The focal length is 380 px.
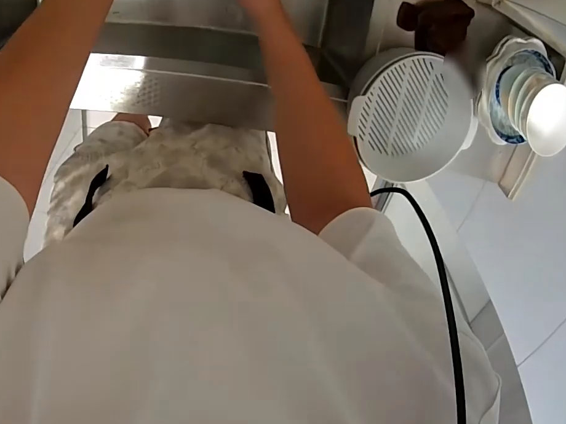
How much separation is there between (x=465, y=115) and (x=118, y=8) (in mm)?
697

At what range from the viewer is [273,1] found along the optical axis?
0.419 m

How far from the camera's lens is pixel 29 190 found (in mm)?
260

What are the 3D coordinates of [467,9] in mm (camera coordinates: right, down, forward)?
(336, -317, 514)

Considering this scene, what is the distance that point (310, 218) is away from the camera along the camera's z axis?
17.99 inches

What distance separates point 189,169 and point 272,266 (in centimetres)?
25.2

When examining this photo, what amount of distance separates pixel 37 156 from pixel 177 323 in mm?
188

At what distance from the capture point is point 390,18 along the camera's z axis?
1.758 feet

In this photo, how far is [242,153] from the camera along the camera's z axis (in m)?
0.580

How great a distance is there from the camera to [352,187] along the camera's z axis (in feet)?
1.490

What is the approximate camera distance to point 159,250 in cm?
30.7

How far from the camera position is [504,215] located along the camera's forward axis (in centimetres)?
105.6

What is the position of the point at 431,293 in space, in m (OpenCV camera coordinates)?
(0.125, 0.063, 0.287)

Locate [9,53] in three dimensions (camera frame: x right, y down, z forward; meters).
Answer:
(-0.224, -0.143, 0.243)

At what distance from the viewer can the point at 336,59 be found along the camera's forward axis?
0.649m
